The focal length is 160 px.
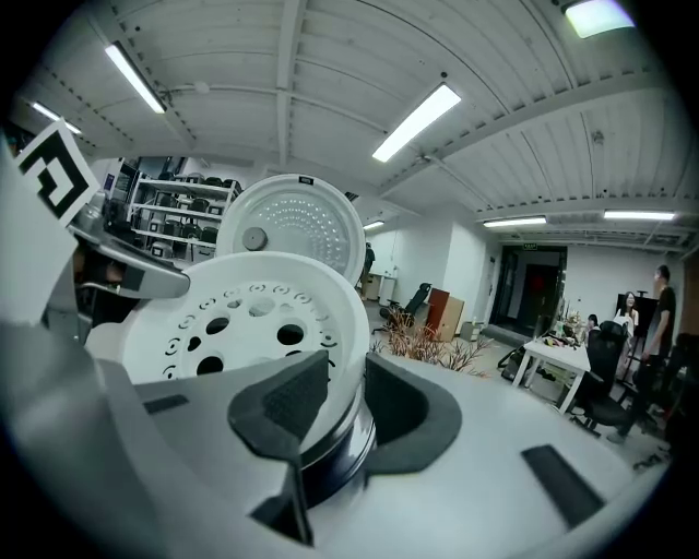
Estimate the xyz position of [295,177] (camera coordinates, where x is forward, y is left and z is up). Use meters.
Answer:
(0.267, 0.099, 0.174)

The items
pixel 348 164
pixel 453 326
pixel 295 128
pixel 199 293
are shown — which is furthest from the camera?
pixel 453 326

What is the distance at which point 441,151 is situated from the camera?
1670 millimetres

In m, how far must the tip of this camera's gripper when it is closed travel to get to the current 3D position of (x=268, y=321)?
0.102

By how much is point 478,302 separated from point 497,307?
101.7 cm

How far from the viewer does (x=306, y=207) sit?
28.2cm

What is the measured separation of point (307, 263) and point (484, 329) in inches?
202.98

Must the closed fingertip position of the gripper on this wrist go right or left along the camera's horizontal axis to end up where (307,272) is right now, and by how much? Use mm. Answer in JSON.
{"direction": "left", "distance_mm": 42}

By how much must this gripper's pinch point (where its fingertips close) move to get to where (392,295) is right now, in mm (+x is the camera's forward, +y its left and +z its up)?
(3960, -1088, -520)

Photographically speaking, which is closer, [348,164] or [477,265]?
[348,164]

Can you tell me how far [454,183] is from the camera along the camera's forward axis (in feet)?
7.540

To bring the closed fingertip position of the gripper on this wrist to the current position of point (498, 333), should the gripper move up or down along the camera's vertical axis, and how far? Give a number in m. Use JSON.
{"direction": "down", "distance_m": 1.470}

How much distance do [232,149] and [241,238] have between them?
346.4cm

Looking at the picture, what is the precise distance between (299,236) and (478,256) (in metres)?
4.182

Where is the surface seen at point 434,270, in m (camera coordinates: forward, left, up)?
(3.086, -1.687, 0.051)

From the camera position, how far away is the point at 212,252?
201.7 centimetres

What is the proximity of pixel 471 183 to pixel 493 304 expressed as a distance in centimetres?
345.6

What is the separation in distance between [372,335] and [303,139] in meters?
3.293

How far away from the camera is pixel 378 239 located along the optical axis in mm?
5101

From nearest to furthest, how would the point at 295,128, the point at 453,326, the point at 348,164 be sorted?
1. the point at 295,128
2. the point at 348,164
3. the point at 453,326

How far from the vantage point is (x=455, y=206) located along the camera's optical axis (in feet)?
9.174

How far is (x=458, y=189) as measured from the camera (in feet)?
7.928

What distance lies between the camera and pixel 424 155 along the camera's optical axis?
1.587 meters

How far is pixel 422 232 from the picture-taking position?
3.510 m

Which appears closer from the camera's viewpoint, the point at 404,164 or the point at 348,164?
the point at 404,164

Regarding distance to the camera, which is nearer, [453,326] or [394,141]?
[394,141]

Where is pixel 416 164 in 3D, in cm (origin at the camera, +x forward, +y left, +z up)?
(211.9, -100.6, 163.9)
